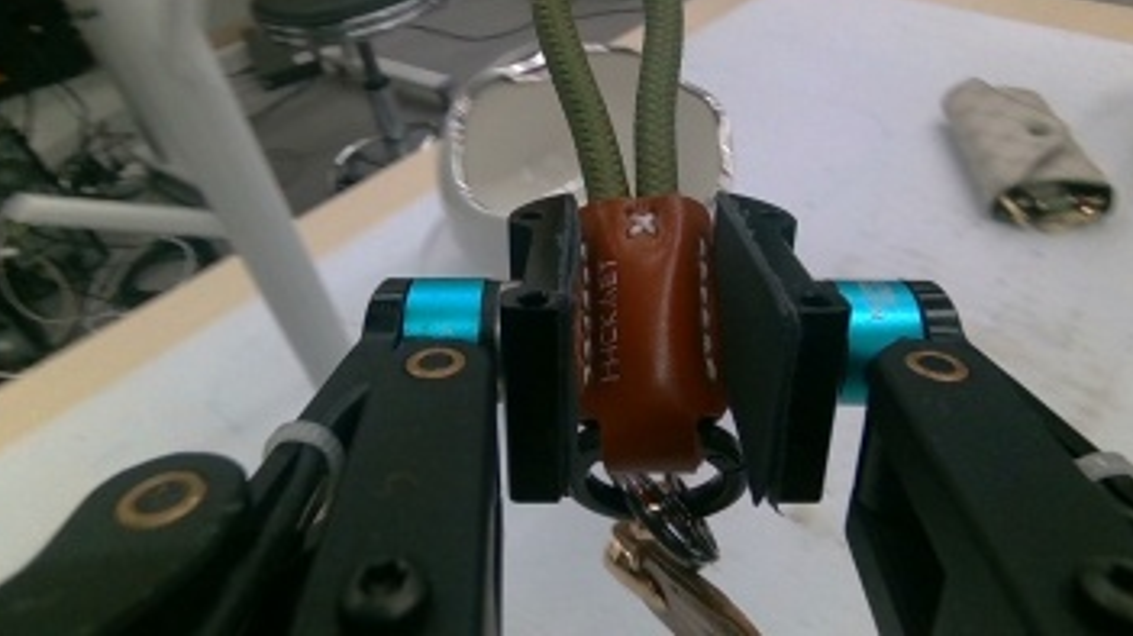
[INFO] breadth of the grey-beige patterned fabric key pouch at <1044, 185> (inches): 2.5
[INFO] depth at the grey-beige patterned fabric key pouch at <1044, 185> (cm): 36.9
